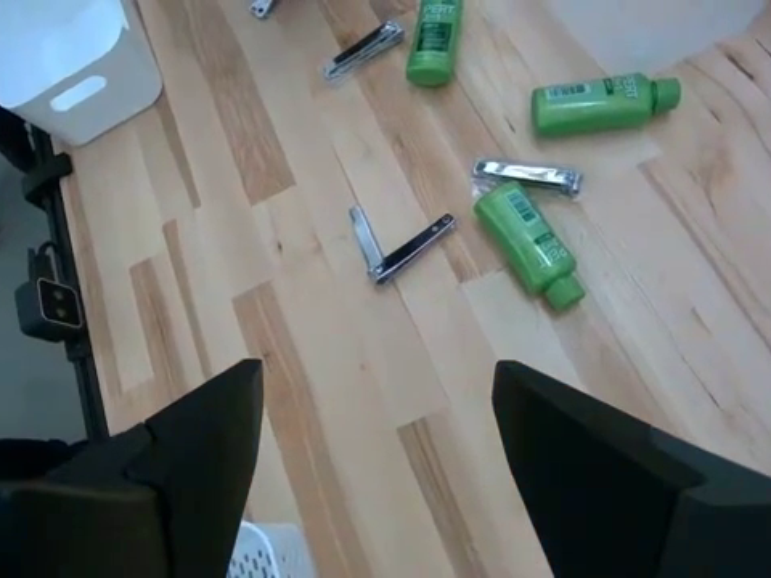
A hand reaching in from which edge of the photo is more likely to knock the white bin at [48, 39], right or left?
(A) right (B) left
(B) left
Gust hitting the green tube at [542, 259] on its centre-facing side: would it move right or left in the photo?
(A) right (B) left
(A) right
